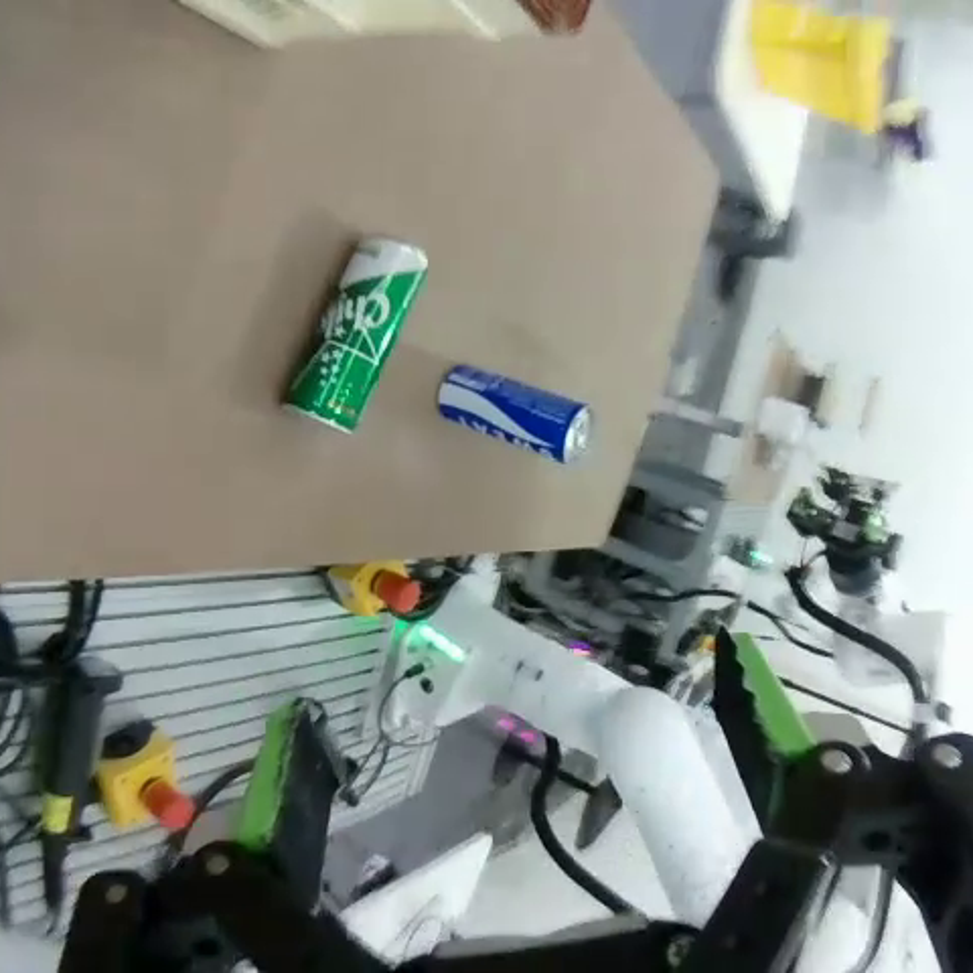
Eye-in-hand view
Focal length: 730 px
To grasp the blue can at (515,414), the gripper must open about 4.9 cm.
The green can at (357,335) has a width of 5.4 cm.
Measured end to end, the green can at (357,335) is approximately 13.0 cm.
The 3D distance between the blue can at (515,414) and the green can at (357,335) comes to 17.2 cm.
